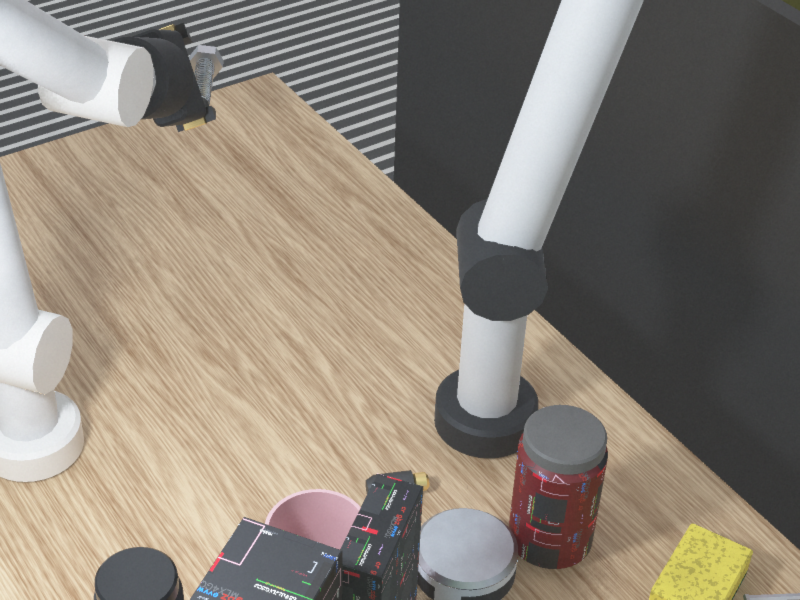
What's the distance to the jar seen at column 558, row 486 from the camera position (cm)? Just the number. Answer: 111.7
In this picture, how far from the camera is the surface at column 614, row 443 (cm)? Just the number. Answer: 130.2
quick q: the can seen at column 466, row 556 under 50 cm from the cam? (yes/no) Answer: no
